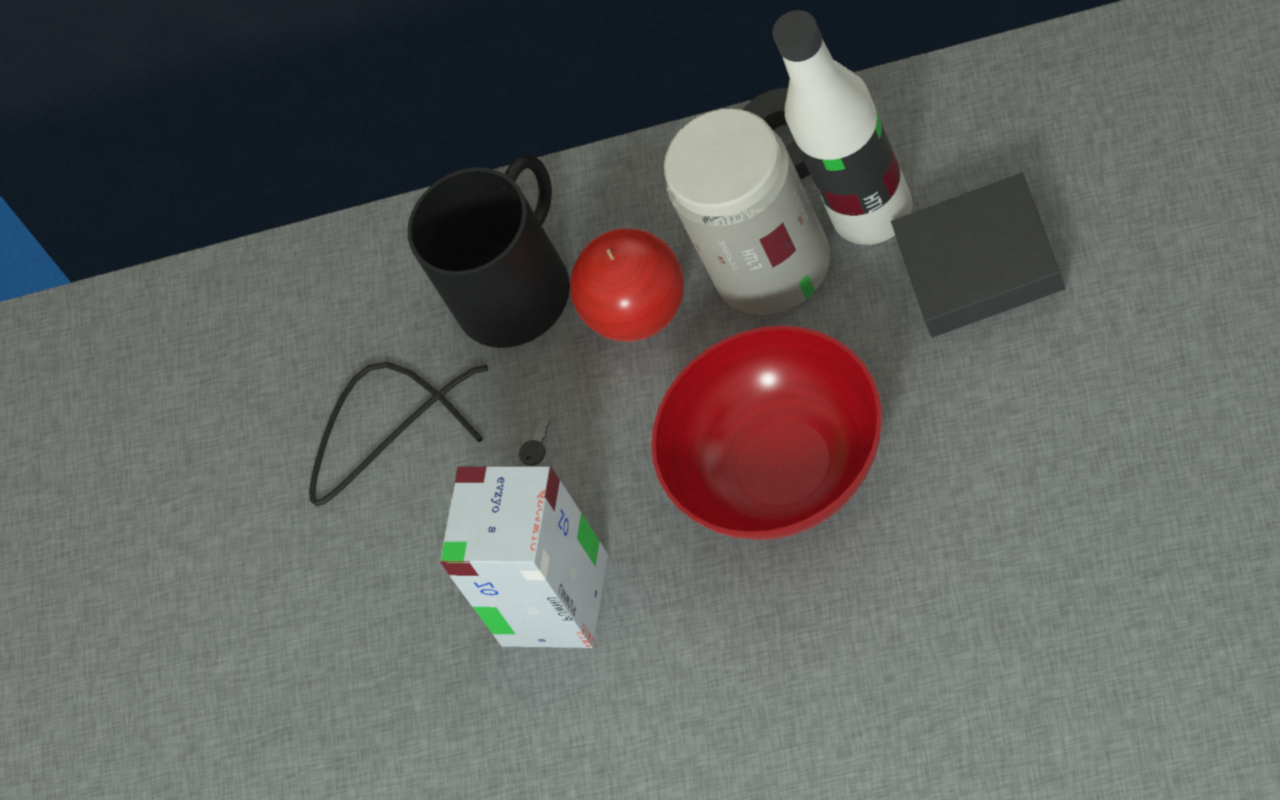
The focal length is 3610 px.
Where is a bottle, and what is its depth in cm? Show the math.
Pixel: (840, 136)
Edges: (796, 143), (876, 110)
Span in pixels = √((876 − 796)² + (143 − 110)²) = 87 px
Physical span ≈ 5.9 cm
Distance = focal length × physical span ÷ span in pixels = 3610 × 5.9 ÷ 87 = 244.8 cm
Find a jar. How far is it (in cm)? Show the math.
Pixel: (746, 211)
Edges: (691, 239), (801, 184)
Span in pixels = √((801 − 691)² + (239 − 184)²) = 123 px
Physical span ≈ 8.5 cm
Distance = focal length × physical span ÷ span in pixels = 3610 × 8.5 ÷ 123 = 249.5 cm
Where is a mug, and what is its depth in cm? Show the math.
Pixel: (477, 236)
Edges: (469, 168), (511, 346)
Span in pixels = √((511 − 469)² + (346 − 168)²) = 183 px
Physical span ≈ 13.4 cm
Distance = focal length × physical span ÷ span in pixels = 3610 × 13.4 ÷ 183 = 264.3 cm
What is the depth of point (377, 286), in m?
2.688
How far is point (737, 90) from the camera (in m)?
3.142
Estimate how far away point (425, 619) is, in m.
2.538
